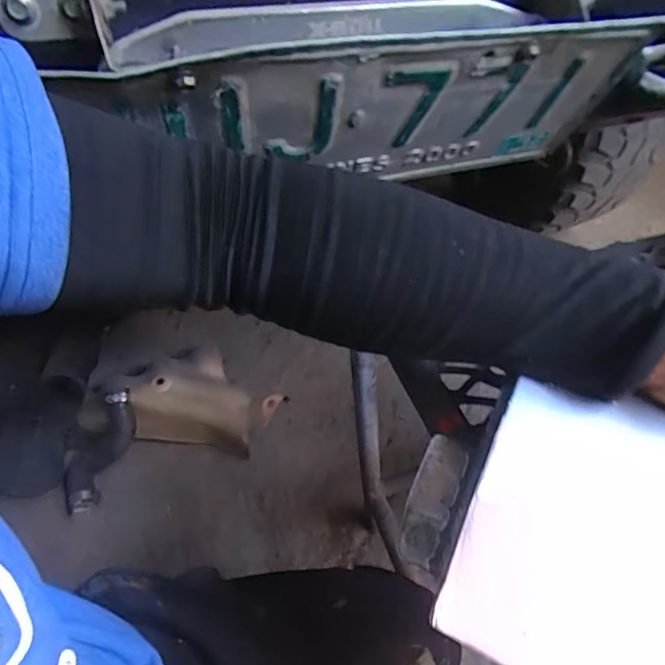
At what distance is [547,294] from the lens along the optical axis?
22.6cm

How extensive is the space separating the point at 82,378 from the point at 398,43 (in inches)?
31.08

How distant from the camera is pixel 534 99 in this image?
0.37 m

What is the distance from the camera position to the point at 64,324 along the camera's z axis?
40.59 inches

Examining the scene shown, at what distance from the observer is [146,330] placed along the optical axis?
1210 mm

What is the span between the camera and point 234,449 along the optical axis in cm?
87.8

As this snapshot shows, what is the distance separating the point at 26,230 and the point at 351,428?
2.620 feet

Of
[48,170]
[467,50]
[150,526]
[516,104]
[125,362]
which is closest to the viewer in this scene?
[48,170]

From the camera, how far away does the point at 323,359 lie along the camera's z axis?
3.681ft

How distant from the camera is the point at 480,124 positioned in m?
0.38

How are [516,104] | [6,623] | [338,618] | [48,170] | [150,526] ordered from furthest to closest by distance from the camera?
[150,526], [338,618], [516,104], [6,623], [48,170]

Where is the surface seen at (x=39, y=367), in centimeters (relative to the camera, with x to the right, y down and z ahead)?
(-51.5, 6.4, 91.3)

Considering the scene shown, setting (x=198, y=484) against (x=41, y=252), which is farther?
(x=198, y=484)

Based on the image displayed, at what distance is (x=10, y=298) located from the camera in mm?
208

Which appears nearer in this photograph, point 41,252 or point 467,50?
point 41,252

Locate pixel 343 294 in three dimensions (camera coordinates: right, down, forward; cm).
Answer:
(0.6, -1.8, 24.4)

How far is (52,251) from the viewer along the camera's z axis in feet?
0.66

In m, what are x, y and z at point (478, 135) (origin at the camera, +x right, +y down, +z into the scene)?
(0.115, -0.153, 0.394)

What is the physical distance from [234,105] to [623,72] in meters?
0.28

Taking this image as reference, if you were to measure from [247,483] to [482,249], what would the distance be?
729mm

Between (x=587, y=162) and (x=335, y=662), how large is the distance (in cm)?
99.6

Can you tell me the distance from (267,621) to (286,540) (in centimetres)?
34.4

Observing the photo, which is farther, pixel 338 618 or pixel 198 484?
pixel 198 484
